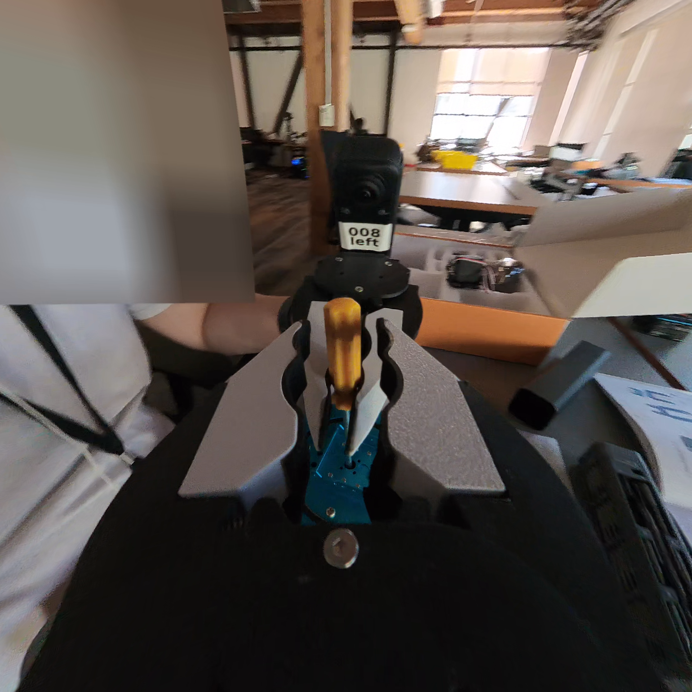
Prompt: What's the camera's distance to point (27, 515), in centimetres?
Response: About 21.3 centimetres.

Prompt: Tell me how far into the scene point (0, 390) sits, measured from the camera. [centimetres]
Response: Looks like 19.5 centimetres.

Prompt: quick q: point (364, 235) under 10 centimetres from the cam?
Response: no

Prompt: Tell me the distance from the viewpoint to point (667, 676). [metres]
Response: Maybe 0.167 metres.

